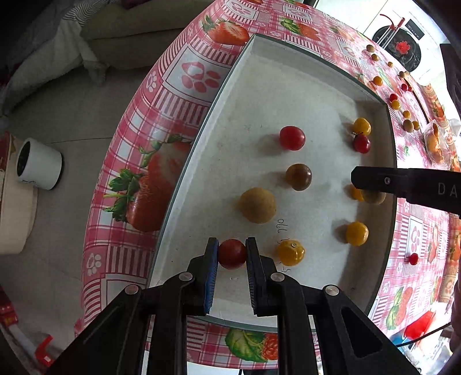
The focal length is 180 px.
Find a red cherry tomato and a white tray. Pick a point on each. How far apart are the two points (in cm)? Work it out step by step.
Red cherry tomato: pixel (232, 254), depth ≈ 11.1 cm
White tray: pixel (259, 86), depth ≈ 17.1 cm
Gap in the image plane ≈ 16.3 cm
Depth gap = 17.1 - 11.1 = 6.0 cm
Straight-line distance = √(gap in the image plane² + depth gap²) = √(16.3² + 6.0²) = 17.4 cm
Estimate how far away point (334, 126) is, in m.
0.17
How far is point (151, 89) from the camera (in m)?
0.12
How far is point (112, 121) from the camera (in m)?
0.72
